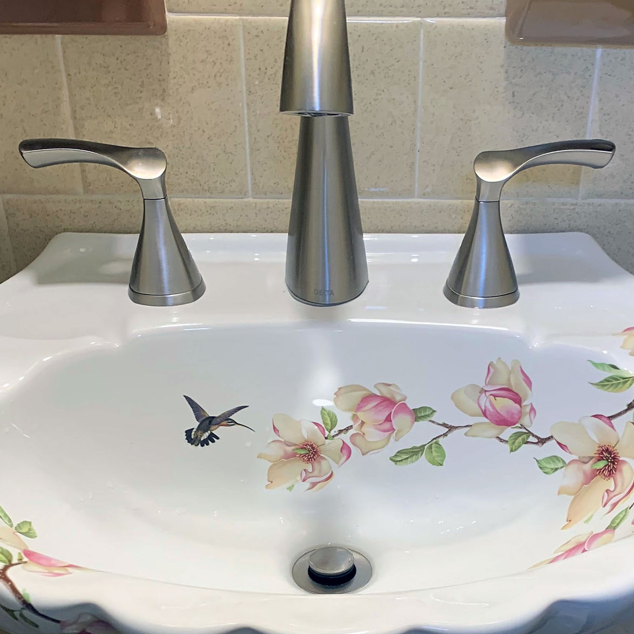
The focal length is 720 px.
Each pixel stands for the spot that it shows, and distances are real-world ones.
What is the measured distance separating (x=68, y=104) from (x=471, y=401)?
42 centimetres

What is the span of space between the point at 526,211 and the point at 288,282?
0.24 m

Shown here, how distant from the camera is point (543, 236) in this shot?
2.14ft

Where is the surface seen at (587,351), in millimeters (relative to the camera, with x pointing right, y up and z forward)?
(196, -25, 516)

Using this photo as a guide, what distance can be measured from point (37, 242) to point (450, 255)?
386mm

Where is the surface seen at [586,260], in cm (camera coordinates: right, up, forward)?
(24, 5, 63)

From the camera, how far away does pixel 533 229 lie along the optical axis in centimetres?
66

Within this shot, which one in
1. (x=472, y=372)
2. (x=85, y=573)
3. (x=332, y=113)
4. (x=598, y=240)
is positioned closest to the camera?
(x=85, y=573)

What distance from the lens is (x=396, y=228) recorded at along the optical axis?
66cm

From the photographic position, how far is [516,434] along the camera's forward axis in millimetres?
540

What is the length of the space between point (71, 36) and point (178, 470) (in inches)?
14.5

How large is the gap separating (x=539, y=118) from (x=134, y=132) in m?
0.36

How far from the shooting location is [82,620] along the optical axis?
0.32 metres

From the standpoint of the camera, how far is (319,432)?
570mm

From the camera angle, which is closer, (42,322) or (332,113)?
(332,113)

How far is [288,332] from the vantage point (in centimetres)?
55

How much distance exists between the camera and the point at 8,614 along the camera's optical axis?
1.09 feet

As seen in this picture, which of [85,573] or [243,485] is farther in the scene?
[243,485]

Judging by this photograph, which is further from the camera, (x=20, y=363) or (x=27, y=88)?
(x=27, y=88)

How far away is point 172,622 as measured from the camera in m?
0.31

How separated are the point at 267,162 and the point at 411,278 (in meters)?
0.17

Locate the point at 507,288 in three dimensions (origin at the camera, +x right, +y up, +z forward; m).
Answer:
(0.15, 0.02, 0.57)

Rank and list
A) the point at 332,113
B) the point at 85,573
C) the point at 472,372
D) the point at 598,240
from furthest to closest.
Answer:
the point at 598,240 > the point at 472,372 > the point at 332,113 > the point at 85,573
